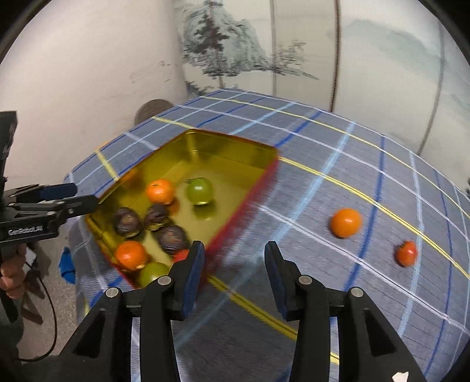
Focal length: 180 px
Operator: Would a gripper moving from the green tomato @ <199, 191> to the orange fruit @ <346, 222> need to go rightward in the frame?
a. no
b. yes
Robot: b
Operator: Suppose the camera faces due south. Is the green tomato @ <199, 191> on the east or west side of the orange fruit @ <346, 222>?
a. west
b. east
Robot: b
